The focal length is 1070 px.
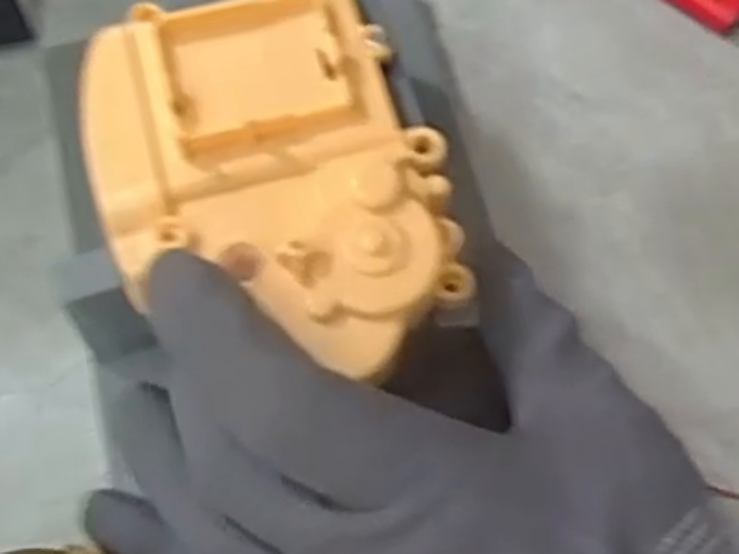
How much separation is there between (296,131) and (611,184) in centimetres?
10.4

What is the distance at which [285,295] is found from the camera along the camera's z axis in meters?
0.223

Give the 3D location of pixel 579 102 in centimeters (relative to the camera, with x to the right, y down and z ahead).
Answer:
(6.1, -5.1, 30.9)

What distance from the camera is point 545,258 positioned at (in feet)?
0.958

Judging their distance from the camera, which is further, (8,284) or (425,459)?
(8,284)

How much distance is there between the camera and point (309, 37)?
0.246 metres

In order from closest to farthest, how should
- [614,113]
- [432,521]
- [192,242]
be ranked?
1. [432,521]
2. [192,242]
3. [614,113]

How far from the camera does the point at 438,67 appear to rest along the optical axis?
1.014 feet

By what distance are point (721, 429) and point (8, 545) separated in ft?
0.582

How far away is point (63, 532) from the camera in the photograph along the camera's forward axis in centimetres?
26.1

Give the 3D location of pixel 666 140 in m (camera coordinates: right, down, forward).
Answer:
(0.084, -0.039, 0.304)

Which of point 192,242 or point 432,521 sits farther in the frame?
point 192,242

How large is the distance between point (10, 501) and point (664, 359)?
0.168m

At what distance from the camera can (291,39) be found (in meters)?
0.246

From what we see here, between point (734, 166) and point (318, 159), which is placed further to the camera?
point (734, 166)

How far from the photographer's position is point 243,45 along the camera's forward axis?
0.246 meters

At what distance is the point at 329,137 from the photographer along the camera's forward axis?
23.8cm

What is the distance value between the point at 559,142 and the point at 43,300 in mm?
148

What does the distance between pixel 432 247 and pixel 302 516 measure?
0.060m

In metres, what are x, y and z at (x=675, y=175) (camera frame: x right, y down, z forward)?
(0.086, -0.028, 0.300)

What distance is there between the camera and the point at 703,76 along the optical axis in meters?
0.313

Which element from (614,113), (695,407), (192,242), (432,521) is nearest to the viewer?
(432,521)

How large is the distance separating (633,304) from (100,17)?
0.174m
